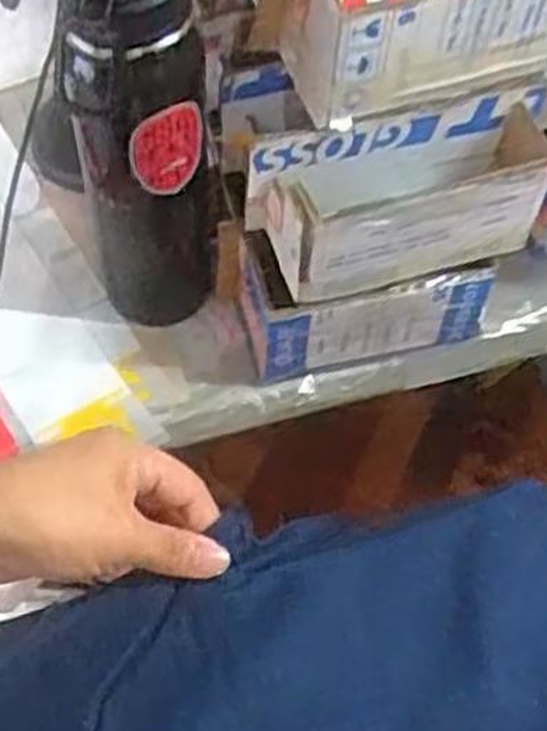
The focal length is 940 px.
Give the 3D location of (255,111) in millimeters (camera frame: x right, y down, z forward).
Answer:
(-13, -153, 621)

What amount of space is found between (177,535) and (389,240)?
243 millimetres

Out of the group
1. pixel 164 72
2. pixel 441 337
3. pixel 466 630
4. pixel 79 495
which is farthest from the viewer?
pixel 441 337

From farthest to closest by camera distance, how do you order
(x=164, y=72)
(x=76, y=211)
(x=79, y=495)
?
(x=76, y=211) > (x=164, y=72) > (x=79, y=495)

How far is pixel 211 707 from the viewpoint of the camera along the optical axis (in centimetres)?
40.1

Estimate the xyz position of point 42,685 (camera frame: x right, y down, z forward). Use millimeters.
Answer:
(-108, 150, 416)

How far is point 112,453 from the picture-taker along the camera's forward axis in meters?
0.408

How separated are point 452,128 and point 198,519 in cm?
30.2

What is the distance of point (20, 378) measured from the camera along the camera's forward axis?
0.656 m

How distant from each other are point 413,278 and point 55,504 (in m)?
0.318

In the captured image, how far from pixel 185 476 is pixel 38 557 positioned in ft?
0.283

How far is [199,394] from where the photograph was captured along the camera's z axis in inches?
25.63

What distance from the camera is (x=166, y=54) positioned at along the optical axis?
0.524 meters

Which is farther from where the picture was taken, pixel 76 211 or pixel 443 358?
pixel 76 211

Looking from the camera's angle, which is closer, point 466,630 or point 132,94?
point 466,630

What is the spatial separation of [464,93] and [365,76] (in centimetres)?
7.1

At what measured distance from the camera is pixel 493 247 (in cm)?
62.0

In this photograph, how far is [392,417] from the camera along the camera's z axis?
149.5 cm

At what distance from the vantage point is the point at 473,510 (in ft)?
1.500

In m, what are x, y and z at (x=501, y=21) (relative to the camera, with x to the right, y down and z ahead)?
(0.119, -0.177, 0.548)

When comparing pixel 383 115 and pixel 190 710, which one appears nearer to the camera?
pixel 190 710

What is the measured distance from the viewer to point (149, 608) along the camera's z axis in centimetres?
42.7

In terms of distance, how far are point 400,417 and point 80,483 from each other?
45.36 inches
